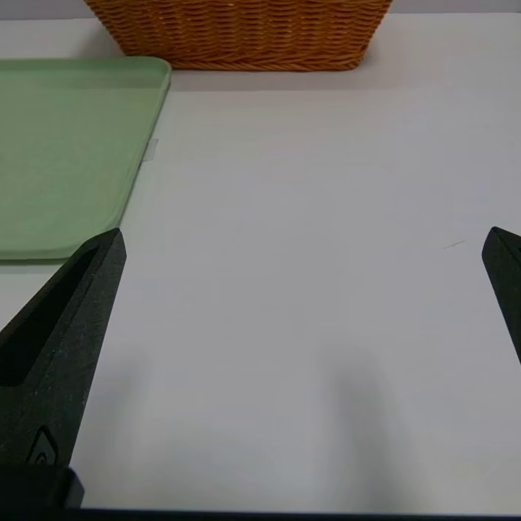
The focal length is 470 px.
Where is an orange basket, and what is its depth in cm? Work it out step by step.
Location: (221, 35)
Endpoints: (111, 35), (372, 35)
Span in the image = 372 - 111 = 261 px
Actual span ≈ 23.1 cm
Distance from the camera = focal length * actual span / span in the image = 470 * 23.1 / 261 = 41.6 cm
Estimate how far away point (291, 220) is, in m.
0.28
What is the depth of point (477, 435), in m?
0.19
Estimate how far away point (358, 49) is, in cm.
41.8
